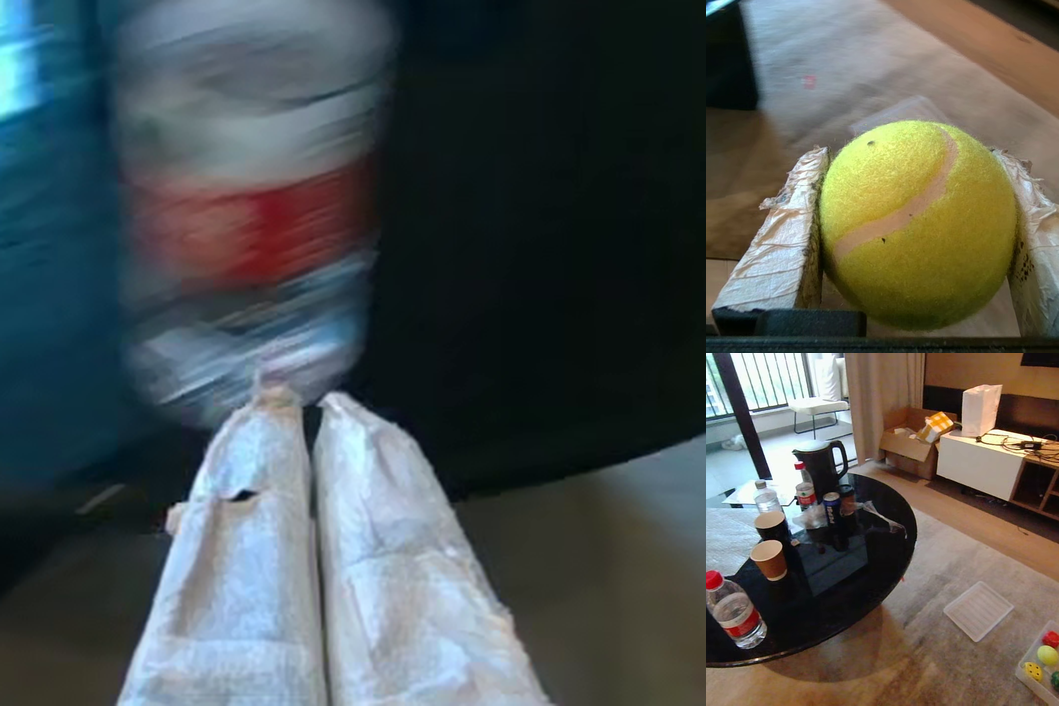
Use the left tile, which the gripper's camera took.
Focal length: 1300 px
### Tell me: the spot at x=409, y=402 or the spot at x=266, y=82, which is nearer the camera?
spot at x=266, y=82

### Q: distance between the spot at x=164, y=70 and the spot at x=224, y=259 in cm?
5.6

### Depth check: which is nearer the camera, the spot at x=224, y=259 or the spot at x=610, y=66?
spot at x=224, y=259

